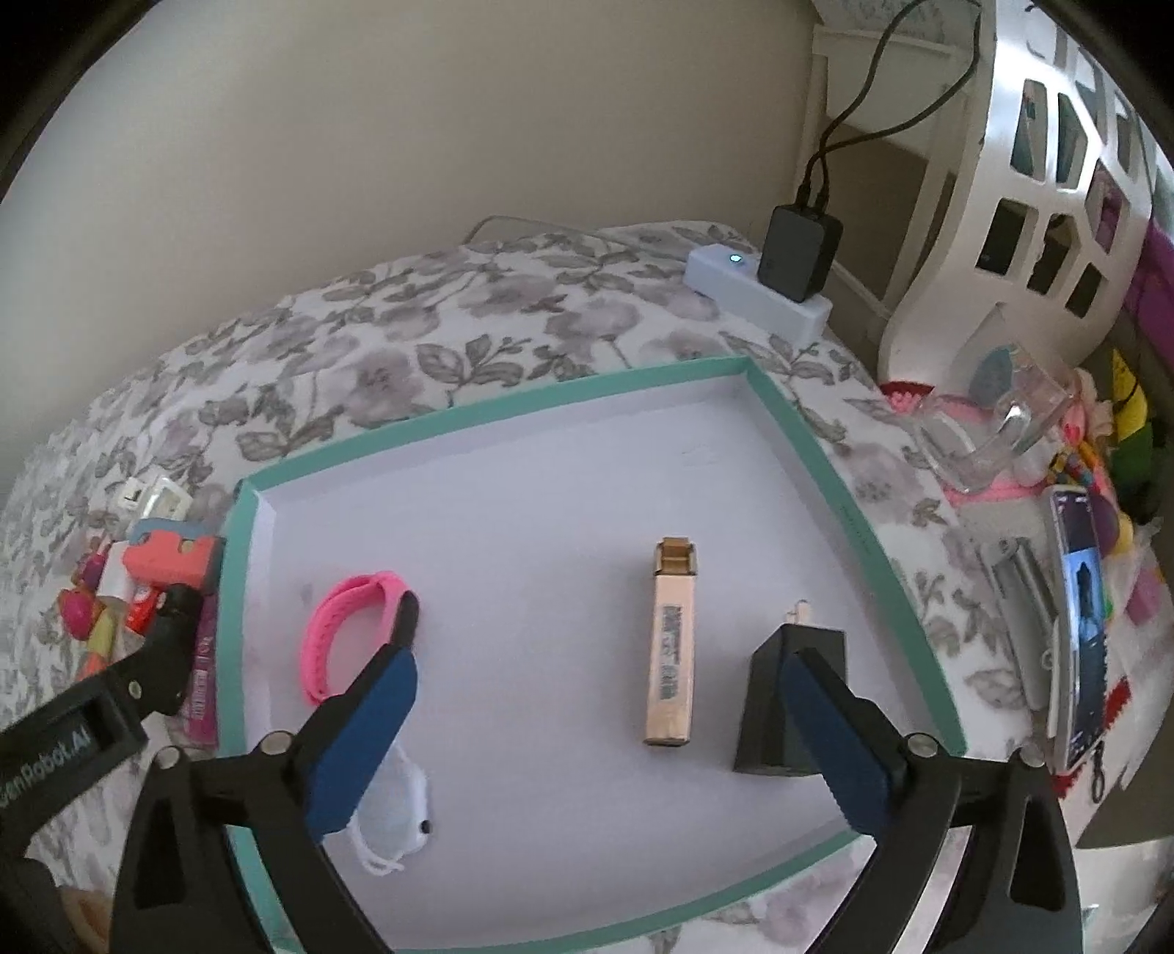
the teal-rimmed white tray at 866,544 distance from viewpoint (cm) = 18
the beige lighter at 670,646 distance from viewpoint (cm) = 16
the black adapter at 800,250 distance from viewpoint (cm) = 24
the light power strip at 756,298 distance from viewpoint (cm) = 29
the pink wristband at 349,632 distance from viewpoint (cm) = 18
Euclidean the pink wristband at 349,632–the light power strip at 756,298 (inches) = 13
